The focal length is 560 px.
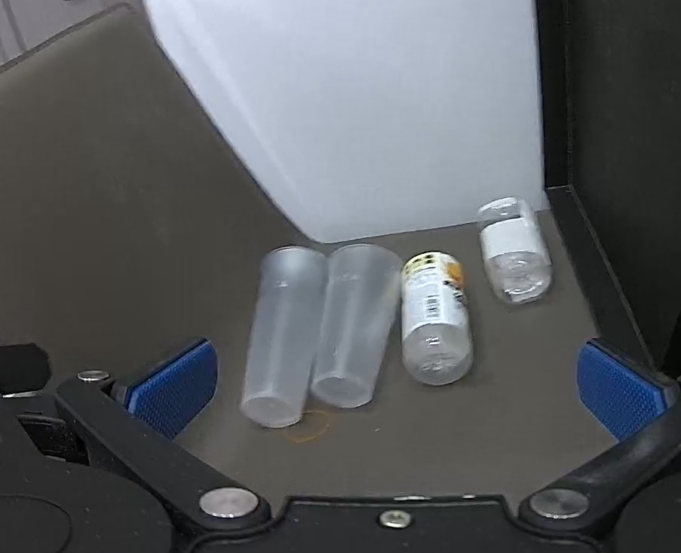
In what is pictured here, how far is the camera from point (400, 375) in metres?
0.506

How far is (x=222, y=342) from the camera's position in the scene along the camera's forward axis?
0.561 m

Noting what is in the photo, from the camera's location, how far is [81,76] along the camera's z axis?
0.493 m

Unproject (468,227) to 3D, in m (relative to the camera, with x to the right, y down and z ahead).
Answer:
(0.151, -0.057, 0.650)

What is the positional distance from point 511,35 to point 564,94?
0.083 m

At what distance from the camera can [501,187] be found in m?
0.642

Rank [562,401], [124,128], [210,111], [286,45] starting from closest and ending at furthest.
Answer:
[562,401] < [124,128] < [286,45] < [210,111]

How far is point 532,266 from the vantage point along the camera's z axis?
1.602ft

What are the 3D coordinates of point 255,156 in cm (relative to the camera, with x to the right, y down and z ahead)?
(-11.3, -15.5, 71.9)

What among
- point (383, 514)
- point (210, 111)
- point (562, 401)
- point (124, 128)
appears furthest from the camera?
point (210, 111)

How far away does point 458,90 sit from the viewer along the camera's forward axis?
57.9cm

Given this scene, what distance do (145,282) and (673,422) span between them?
1.627 ft

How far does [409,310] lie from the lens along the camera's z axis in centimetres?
50.0

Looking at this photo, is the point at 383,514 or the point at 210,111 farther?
the point at 210,111

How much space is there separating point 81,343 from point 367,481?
0.259 m

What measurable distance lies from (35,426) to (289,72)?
0.604 metres

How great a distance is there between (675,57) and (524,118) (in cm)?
30.7

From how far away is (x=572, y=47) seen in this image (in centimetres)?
48.0

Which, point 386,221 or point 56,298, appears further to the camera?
point 386,221

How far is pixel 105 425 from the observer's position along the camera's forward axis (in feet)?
0.256

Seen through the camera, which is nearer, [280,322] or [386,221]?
[280,322]

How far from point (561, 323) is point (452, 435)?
5.84 inches

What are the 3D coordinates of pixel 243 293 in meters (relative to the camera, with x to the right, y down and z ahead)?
(-0.106, 0.020, 0.612)
